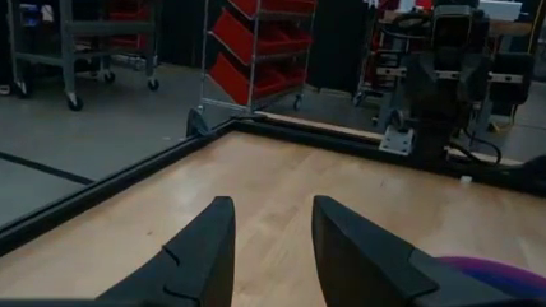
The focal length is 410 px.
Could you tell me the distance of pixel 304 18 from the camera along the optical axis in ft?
12.016

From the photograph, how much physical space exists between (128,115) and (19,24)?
1250 mm

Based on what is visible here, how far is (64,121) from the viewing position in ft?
9.899

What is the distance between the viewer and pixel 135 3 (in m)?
4.162

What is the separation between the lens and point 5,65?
136.21 inches

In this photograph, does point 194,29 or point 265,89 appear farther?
point 194,29

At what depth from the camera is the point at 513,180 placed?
0.695 m

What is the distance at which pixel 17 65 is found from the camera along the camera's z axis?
3389 millimetres

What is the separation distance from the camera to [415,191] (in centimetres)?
64.7

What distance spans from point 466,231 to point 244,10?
267.7cm

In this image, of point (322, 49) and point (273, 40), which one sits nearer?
point (273, 40)

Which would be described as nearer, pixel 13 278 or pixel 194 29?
pixel 13 278

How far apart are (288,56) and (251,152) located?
9.619ft

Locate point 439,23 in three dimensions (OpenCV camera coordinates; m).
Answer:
(0.217, -0.171, 0.555)

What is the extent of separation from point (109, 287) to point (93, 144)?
255.7 centimetres

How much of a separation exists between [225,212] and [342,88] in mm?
4611

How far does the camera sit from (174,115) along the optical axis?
11.373 feet

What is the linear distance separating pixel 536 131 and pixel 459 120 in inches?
158.28

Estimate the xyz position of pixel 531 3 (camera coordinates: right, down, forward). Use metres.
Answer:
(2.249, -1.318, 3.736)

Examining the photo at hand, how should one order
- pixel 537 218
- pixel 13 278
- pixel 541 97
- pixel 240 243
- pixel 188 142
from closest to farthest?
pixel 13 278, pixel 240 243, pixel 537 218, pixel 188 142, pixel 541 97

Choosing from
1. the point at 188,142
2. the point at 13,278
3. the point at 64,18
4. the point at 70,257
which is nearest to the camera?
the point at 13,278

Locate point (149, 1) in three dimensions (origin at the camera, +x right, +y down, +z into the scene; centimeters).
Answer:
(-126.4, -155.7, 410.6)

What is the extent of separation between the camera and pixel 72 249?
0.404 m
